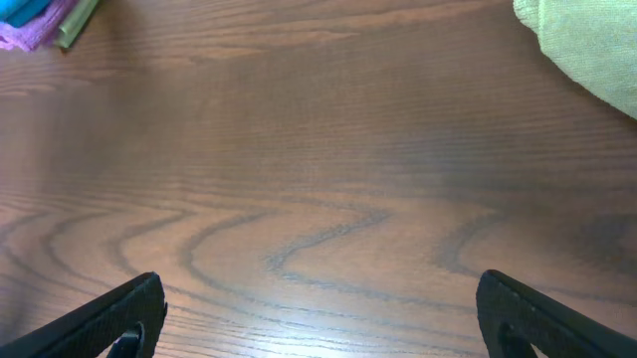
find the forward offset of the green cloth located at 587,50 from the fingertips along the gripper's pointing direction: Around 6.8 in.
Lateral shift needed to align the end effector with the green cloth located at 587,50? Right 7.5 in.
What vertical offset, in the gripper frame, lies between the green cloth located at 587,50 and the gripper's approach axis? Up 2.3 in.
